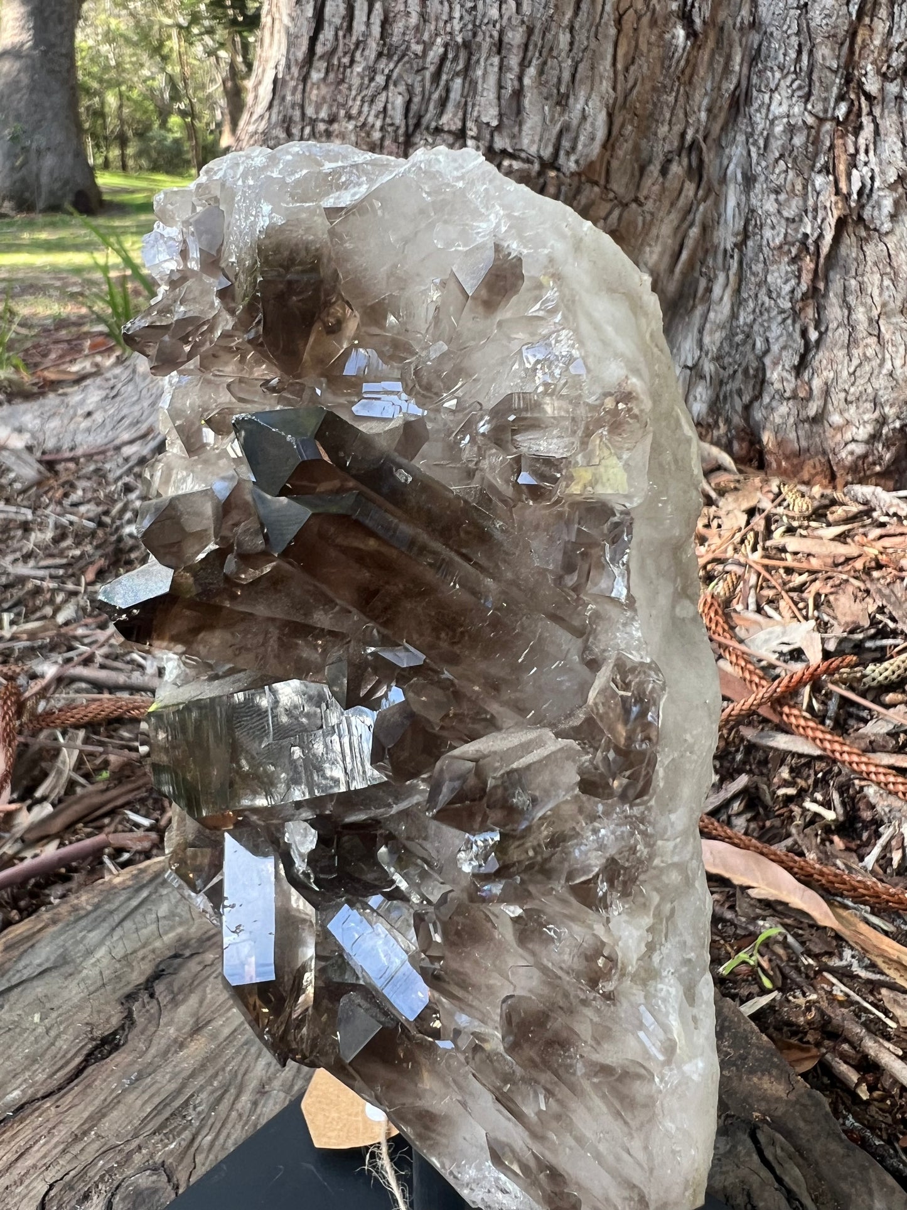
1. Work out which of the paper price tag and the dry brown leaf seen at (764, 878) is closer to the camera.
The paper price tag.
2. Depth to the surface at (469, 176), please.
43.8 cm.
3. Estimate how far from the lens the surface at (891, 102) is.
72.5 cm.
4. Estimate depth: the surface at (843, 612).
71.8 cm.
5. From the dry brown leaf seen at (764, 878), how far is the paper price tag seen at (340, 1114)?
20.2 cm.
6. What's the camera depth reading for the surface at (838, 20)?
72.0 cm.
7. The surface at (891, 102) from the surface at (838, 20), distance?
4.4 cm.
